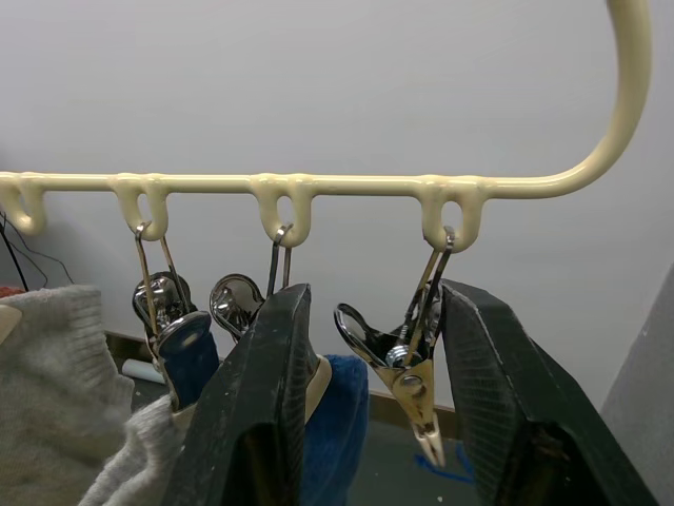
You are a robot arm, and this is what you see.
* **the point at x=452, y=42 depth value:** 610 millimeters
* **the point at x=211, y=385 z-depth:** 68 millimeters
* **the point at x=487, y=331 vs the point at x=438, y=20 farther:** The point at x=438, y=20
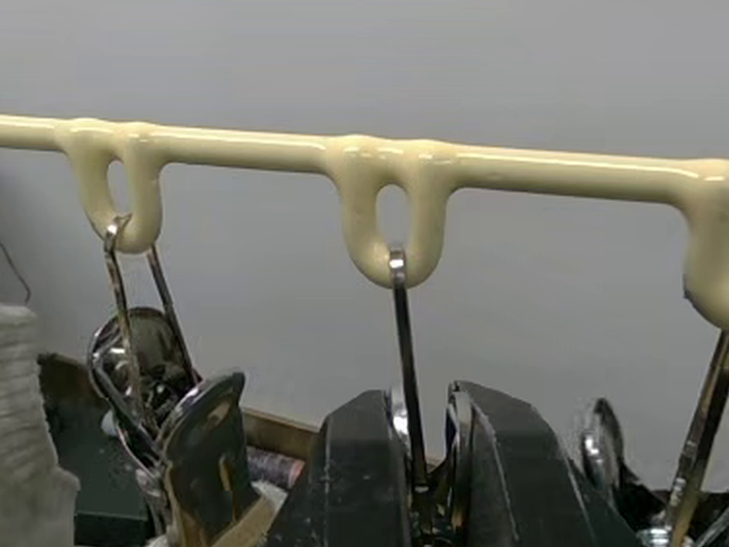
* **the point at x=425, y=200 depth value:** 123 millimeters
* **the point at x=14, y=379 z-depth:** 190 millimeters
* **the point at x=332, y=148 vs the point at x=481, y=497 farther:** The point at x=332, y=148
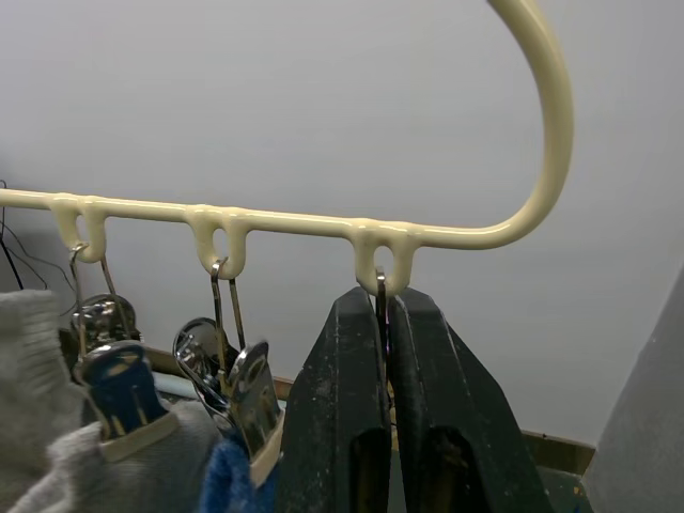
* **the point at x=320, y=346 depth value:** 79 millimeters
* **the point at x=315, y=390 z-depth:** 68 millimeters
* **the point at x=413, y=377 vs the point at x=146, y=205 farther:** The point at x=146, y=205
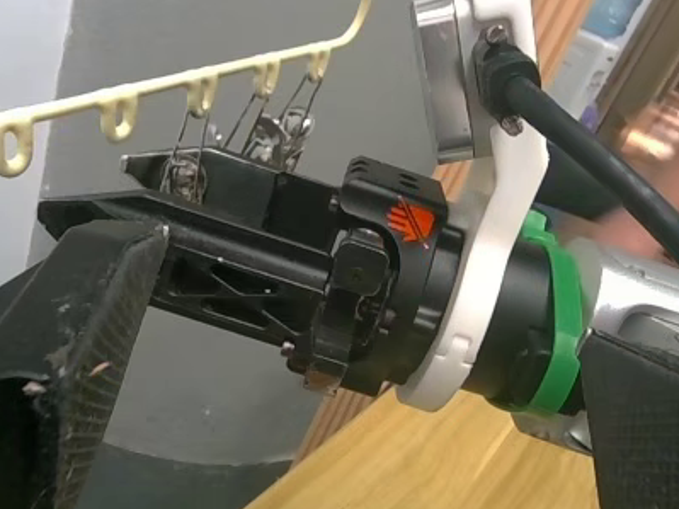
* **the point at x=380, y=317 depth value:** 160 millimeters
* **the point at x=60, y=314 z-depth:** 68 millimeters
* **the point at x=43, y=365 vs the point at x=421, y=281 farther:** The point at x=421, y=281
